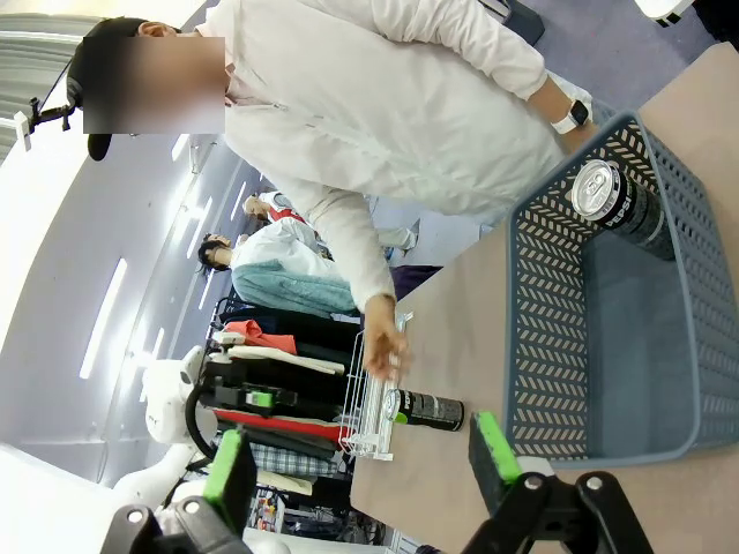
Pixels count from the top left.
Along the camera's viewing axis, pixel (x=643, y=326) is 408 mm out.
Pixel (x=396, y=97) appears at a camera distance of 584 mm.
The range from the camera to pixel (x=558, y=122) is 581 mm.
Going straight from pixel (x=558, y=122) to pixel (x=455, y=161) covers 181 mm.
From the viewpoint of this photo, pixel (x=463, y=22) is 501 mm away.
The depth at pixel (x=350, y=118) is 609 mm.
Pixel (x=477, y=177) has a depth from the camera of 672 mm.
Pixel (x=455, y=161) appears at a camera distance of 652 mm.
